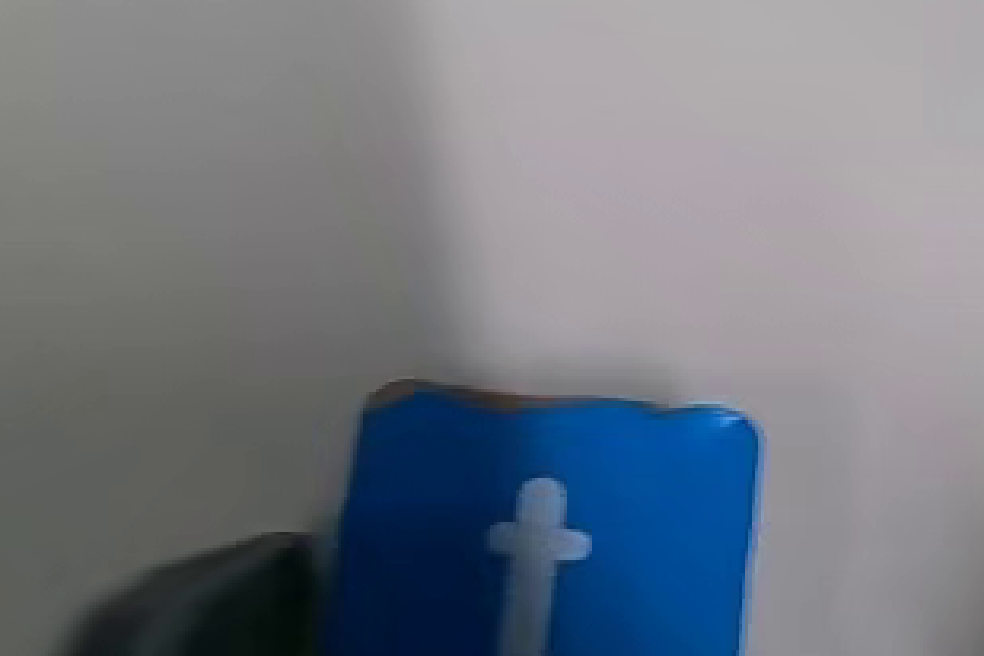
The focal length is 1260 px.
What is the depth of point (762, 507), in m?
0.108
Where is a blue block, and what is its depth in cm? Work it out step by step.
Pixel: (539, 574)
Endpoints: (335, 579), (740, 621)
Apparent size = √((740 − 335)² + (621 − 579)²) = 407 px
True size ≈ 3.0 cm
Distance = focal length × true size / apparent size = 1260 × 3.0 / 407 = 9.3 cm
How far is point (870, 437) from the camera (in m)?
0.108
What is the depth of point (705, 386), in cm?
11.1
